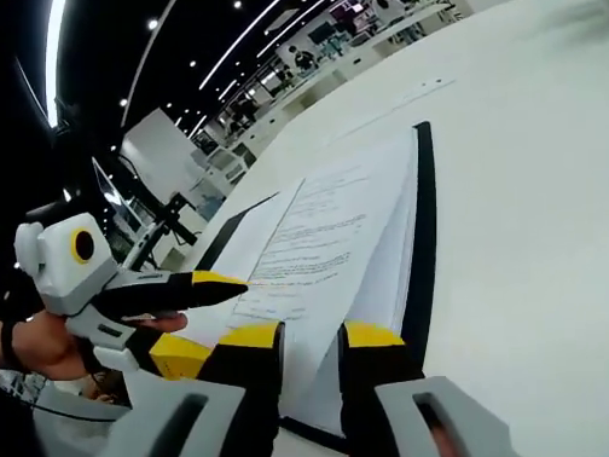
the spot at pixel <469, 35> camera depth = 37.6 cm
deeper of the spot at pixel <145, 38> and the folder at <423, 220> = The spot at pixel <145, 38>
farther from viewpoint the spot at pixel <233, 253> vs the spot at pixel <267, 189> = The spot at pixel <267, 189>
range to the spot at pixel <131, 351> = 12.3 cm
estimated depth of the spot at pixel <434, 191> = 18.4 cm
the spot at pixel <271, 50> distance from viewpoint = 481.2 cm
range the spot at pixel <267, 189> to the folder at <423, 220> = 41.2 cm
